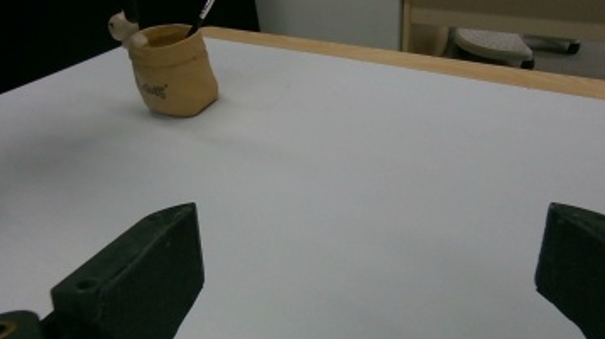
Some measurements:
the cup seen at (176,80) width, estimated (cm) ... 7.6
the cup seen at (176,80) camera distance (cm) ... 36.9
